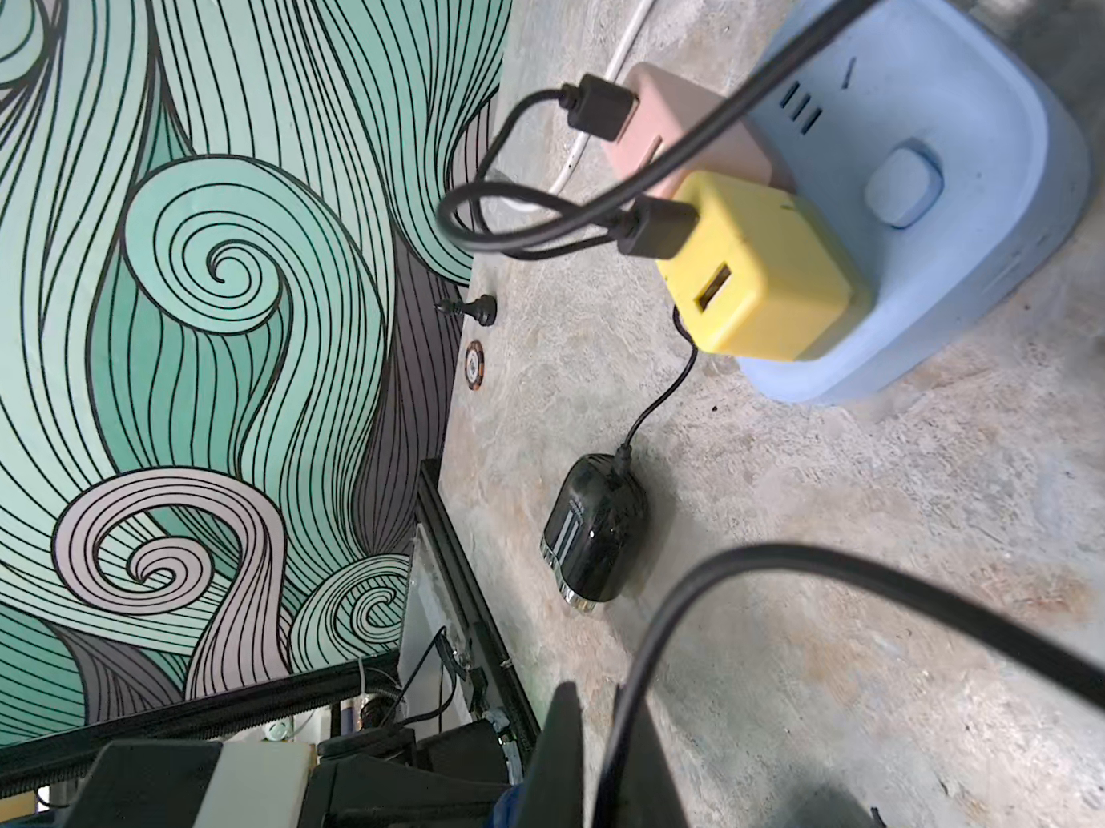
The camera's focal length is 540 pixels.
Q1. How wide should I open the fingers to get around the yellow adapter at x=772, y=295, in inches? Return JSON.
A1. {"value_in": 2.0}

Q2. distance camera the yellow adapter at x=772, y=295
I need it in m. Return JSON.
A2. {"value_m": 0.122}

